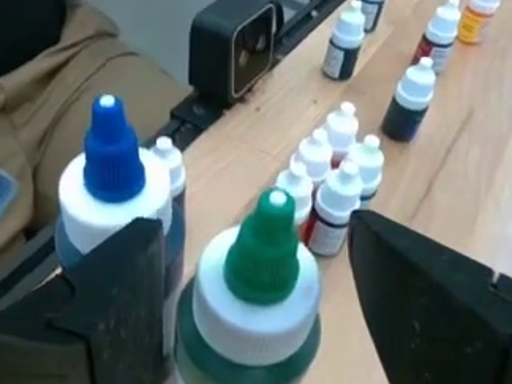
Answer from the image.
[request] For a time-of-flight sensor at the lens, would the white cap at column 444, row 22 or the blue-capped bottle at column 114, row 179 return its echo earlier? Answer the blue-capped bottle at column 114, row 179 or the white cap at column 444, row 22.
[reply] The blue-capped bottle
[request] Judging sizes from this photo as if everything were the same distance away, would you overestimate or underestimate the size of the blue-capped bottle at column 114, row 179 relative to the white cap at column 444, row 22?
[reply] Overestimate
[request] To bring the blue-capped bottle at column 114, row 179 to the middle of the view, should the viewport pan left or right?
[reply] Left
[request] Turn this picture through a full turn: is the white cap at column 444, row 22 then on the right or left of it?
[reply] Right
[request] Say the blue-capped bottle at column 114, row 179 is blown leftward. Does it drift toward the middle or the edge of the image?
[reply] The edge
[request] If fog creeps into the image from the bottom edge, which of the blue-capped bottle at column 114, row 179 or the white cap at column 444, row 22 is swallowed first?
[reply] The blue-capped bottle
